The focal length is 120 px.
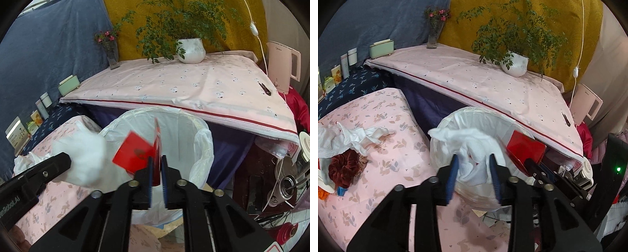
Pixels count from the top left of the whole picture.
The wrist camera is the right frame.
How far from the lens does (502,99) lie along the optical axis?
14.52 inches

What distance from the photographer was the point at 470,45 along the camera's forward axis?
0.88 m

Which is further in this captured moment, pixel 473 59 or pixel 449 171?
pixel 473 59

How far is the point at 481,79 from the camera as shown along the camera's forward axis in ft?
1.53

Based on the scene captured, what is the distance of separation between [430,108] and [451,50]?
53.9 cm

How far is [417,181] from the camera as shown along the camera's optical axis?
176 millimetres

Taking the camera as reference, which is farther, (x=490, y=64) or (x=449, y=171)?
(x=490, y=64)

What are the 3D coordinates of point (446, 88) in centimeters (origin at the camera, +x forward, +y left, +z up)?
(37.2, 9.0, 12.5)

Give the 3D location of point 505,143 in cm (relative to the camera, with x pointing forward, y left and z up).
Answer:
(36.5, -10.1, -5.6)

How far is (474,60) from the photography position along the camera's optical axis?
0.69 m

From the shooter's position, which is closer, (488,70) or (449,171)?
(449,171)

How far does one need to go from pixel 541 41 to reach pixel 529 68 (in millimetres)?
253

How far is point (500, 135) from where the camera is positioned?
14.56 inches

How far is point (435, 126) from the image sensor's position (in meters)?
0.75

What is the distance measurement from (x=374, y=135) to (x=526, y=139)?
28.3 cm

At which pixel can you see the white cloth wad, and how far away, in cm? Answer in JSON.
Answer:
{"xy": [473, 155], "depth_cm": 13.0}

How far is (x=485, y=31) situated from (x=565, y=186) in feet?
2.10

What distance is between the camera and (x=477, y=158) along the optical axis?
12.8cm
